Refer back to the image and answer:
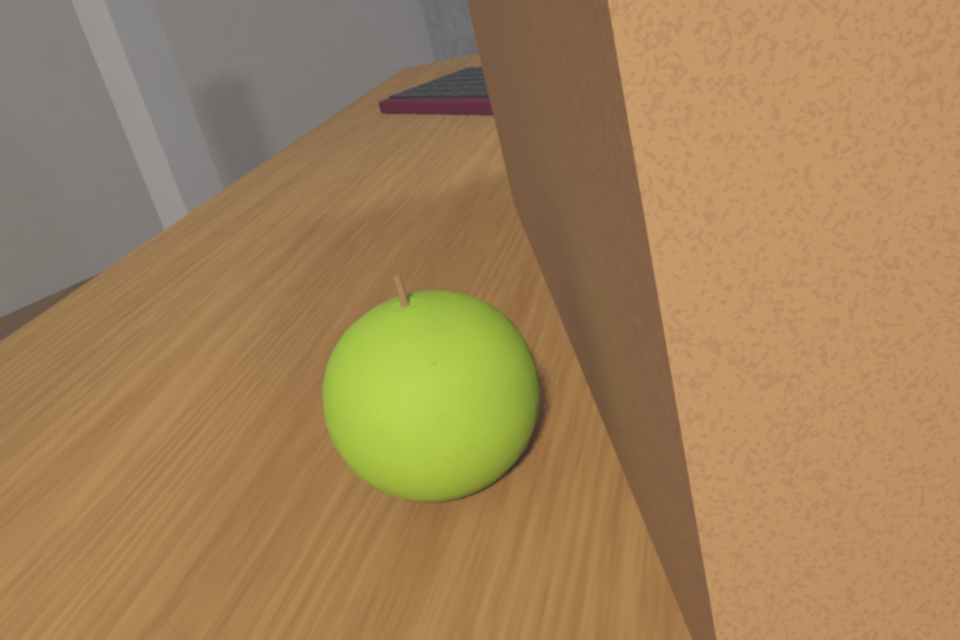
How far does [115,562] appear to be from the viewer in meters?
0.29

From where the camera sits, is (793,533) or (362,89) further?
(362,89)

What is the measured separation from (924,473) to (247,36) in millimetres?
3870

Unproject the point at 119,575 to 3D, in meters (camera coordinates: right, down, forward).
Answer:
(-0.117, 0.083, 0.287)

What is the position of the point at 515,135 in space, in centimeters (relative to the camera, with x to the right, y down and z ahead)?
(1.5, -7.9, 37.7)

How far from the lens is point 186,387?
1.354ft

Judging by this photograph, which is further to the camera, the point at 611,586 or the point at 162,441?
the point at 162,441

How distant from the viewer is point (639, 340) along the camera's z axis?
171 mm

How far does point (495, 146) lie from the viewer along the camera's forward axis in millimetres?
700

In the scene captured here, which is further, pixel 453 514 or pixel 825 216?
pixel 453 514

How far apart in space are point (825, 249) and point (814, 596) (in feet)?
0.23

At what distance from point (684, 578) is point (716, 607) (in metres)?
0.03

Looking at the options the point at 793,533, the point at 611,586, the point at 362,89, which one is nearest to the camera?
the point at 793,533

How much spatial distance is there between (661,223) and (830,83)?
31mm

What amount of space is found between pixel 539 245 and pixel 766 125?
27.2cm

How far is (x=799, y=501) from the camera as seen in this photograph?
158mm

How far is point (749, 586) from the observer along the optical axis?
165mm

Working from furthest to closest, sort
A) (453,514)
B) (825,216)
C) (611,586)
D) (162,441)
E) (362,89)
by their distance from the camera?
(362,89), (162,441), (453,514), (611,586), (825,216)

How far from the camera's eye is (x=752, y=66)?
12.7 centimetres

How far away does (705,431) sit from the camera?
0.494 feet

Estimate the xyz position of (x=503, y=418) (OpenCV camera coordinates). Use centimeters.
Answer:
(0.7, 2.8, 25.5)

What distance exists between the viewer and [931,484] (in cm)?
15.9

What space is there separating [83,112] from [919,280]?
355.8 cm
